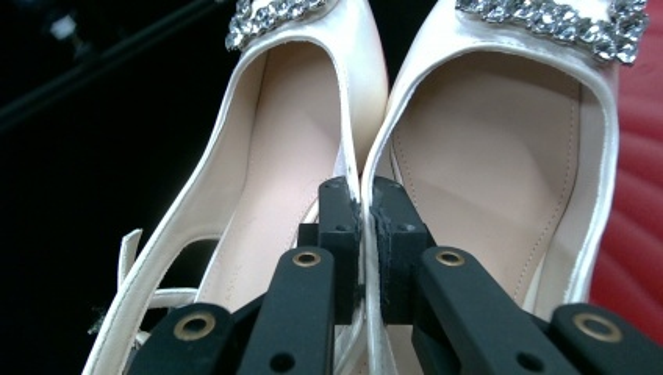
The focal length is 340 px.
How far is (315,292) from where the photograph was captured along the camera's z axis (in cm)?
6.0

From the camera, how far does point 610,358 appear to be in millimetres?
50

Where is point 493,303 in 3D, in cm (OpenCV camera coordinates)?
(2.8, 2.0, 5.8)

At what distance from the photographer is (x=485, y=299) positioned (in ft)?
0.193

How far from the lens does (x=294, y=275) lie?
0.065m

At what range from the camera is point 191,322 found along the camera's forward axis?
0.058 m

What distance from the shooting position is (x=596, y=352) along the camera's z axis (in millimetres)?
50

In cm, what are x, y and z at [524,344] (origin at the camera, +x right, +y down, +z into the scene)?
(2.8, 2.3, 4.9)

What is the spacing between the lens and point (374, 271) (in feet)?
0.277

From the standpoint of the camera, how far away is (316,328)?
0.174 feet

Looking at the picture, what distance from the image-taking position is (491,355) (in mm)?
48
